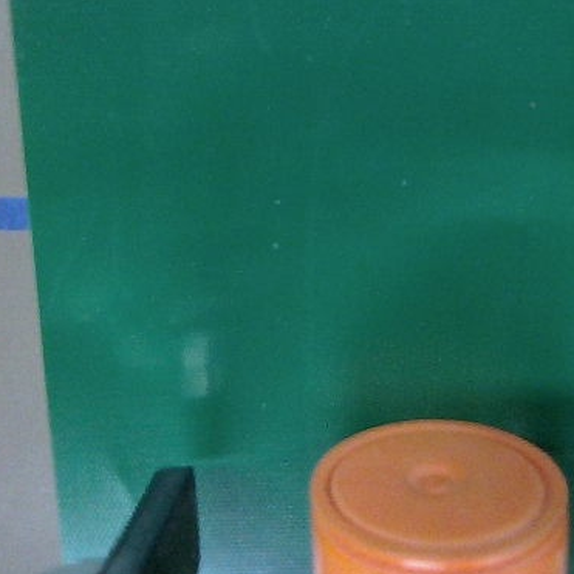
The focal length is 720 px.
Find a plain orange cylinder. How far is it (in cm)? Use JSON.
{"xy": [424, 506], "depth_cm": 12.7}
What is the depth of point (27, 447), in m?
0.230
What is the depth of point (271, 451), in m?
0.151
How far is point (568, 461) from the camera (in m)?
0.150
